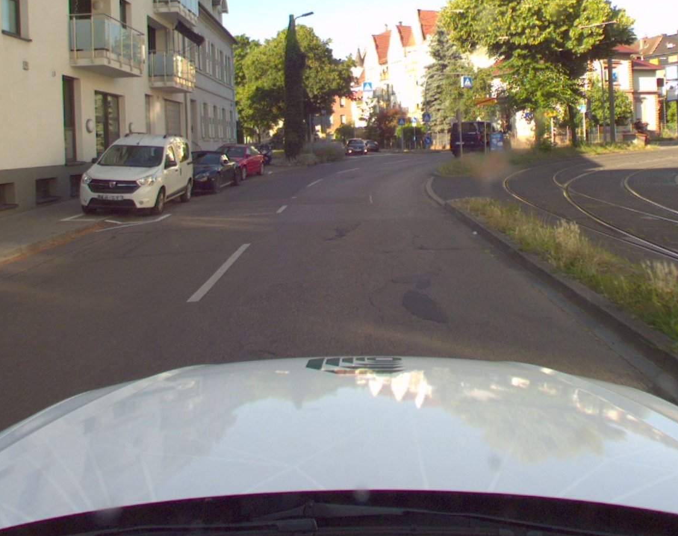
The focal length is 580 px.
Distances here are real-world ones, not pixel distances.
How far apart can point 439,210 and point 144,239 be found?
5837mm

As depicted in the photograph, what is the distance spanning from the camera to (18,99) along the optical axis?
13.0 m

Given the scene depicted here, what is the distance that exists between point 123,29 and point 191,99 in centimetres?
825

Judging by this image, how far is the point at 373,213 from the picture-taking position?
12.1m

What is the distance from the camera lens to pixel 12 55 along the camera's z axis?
12.6 metres

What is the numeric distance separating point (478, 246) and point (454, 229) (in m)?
1.55

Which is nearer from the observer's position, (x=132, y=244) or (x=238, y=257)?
(x=238, y=257)

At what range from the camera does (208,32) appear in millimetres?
31381

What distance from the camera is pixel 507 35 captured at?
28.2 meters

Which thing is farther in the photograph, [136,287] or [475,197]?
[475,197]

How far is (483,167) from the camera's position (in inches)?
902

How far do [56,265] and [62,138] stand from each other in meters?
7.64

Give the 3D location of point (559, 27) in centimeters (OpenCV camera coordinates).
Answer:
(1118, -1190, 2775)

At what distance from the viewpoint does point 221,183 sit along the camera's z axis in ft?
59.6

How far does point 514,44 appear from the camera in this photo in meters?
29.8

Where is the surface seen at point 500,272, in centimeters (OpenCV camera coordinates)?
(180, 3, 672)

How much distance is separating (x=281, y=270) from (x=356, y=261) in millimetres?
993

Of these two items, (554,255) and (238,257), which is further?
(238,257)

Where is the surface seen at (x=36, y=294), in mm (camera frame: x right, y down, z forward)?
(-3600, 275, 7199)

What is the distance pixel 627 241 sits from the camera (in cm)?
803

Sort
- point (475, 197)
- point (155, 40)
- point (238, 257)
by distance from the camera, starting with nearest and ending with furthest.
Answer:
1. point (238, 257)
2. point (475, 197)
3. point (155, 40)

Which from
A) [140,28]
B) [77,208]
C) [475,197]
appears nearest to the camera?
[475,197]

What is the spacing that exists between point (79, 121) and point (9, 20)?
3575 mm
